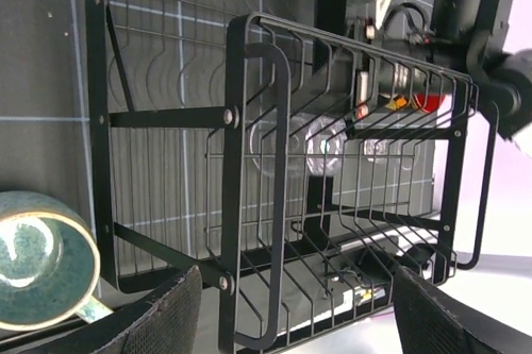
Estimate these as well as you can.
Query: Should a hand pushing the mug toward the gripper rest on its left side, camera's view?
Result: Yes
Query: If the robot shifts sideways to the camera's left, does it go toward or away from the mug?
Result: Toward
